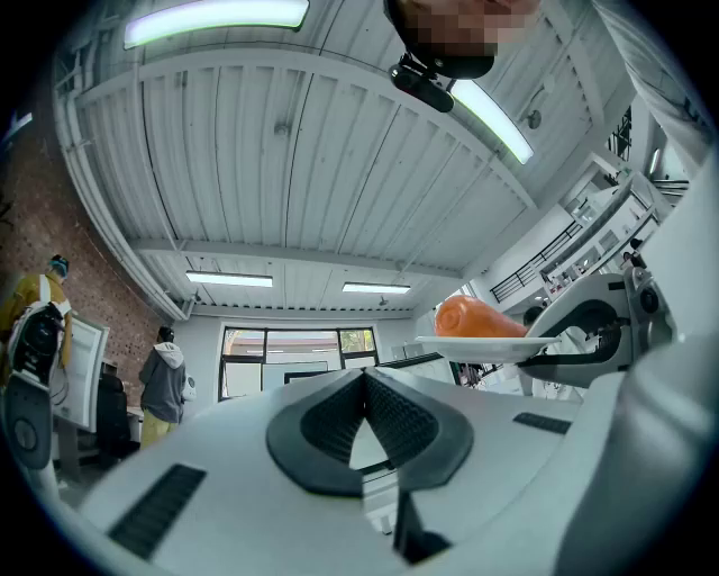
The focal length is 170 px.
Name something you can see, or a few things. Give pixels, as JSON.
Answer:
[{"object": "plate", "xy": [484, 348]}]

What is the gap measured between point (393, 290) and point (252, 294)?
8.442 ft

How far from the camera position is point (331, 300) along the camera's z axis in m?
3.524

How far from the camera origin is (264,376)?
9.155 feet

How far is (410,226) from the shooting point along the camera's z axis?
2.167 metres

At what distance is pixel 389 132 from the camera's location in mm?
1173

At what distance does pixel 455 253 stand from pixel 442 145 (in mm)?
1947

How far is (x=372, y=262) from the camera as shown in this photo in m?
2.516

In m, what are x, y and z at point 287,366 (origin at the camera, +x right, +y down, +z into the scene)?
(-1.448, 1.542, 3.004)

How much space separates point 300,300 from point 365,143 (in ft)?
9.463

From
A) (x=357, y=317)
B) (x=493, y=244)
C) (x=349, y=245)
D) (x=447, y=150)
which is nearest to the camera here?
(x=447, y=150)

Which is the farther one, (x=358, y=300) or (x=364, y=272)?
(x=358, y=300)

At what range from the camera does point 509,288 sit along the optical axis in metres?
6.268

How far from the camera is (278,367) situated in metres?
2.943

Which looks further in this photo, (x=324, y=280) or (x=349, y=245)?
(x=324, y=280)

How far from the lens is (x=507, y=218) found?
87.11 inches

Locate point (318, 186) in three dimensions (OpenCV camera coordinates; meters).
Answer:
(-0.420, -1.006, 1.512)

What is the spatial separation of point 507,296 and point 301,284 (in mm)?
8568
